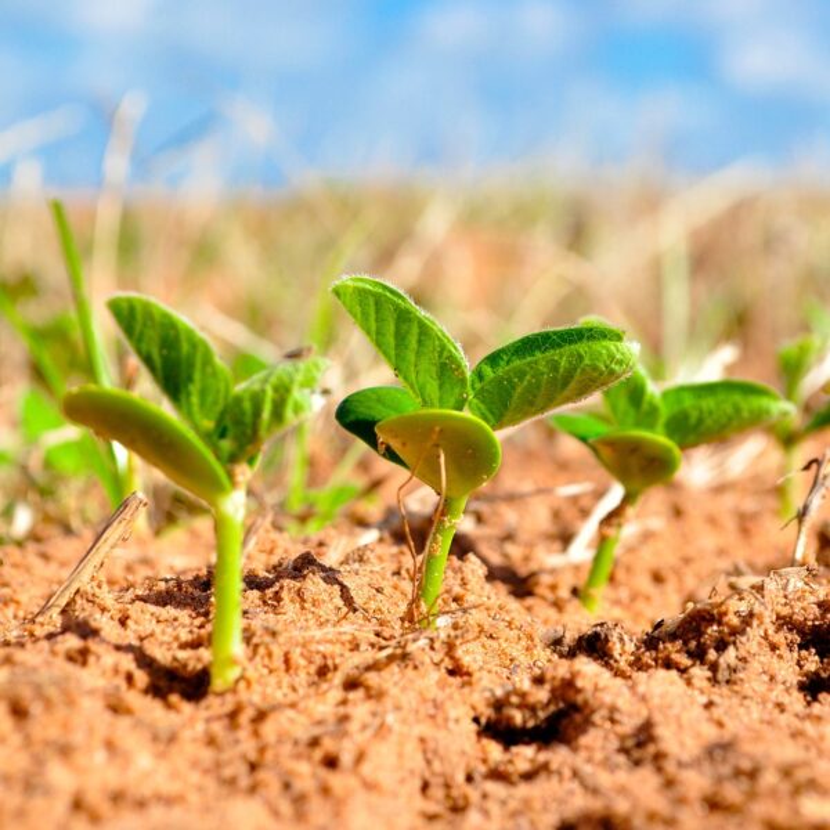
Query: I'm about to grab the young green seedling @ [199, 439]. How wide is it?
1: 2.7 centimeters
2: 1.6 centimeters
Result: 1
Query: What does the broad green leaf @ [150, 437] measure lengthwise?
1: 1.0 centimeters
2: 2.1 centimeters
3: 9.1 centimeters
4: 4.3 centimeters
Result: 2
Query: Camera-to-broad green leaf @ [150, 437] range?
1: 33.0 centimeters
2: 62.9 centimeters
3: 120.0 centimeters
4: 17.3 centimeters
Result: 4
Query: To grasp the green stem @ [227, 591], what opening width is needed?
Result: 0.3 centimeters
Query: How far from the camera would you say the green stem @ [227, 591] is?
1: 32.0 centimeters
2: 17.8 centimeters
3: 102.7 centimeters
4: 57.3 centimeters
Result: 2
Query: how long the young green seedling @ [199, 439] in real life
1: 18.1 centimeters
2: 4.3 centimeters
3: 8.8 centimeters
Result: 2
Query: Longest visible extent of the green stem @ [227, 591]?
1: 4.6 centimeters
2: 2.3 centimeters
Result: 2
